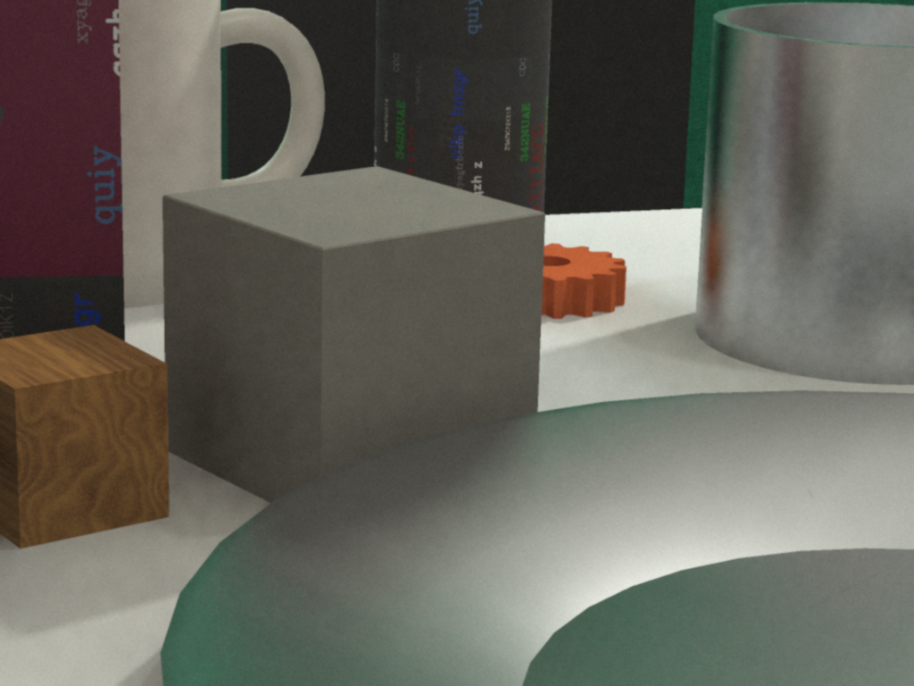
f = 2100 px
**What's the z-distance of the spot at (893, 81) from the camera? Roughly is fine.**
Roughly 51 cm

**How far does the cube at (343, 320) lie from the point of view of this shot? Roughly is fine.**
Roughly 41 cm

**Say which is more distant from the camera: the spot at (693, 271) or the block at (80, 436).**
The spot at (693, 271)

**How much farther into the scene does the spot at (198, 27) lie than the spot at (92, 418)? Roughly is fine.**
Roughly 16 cm

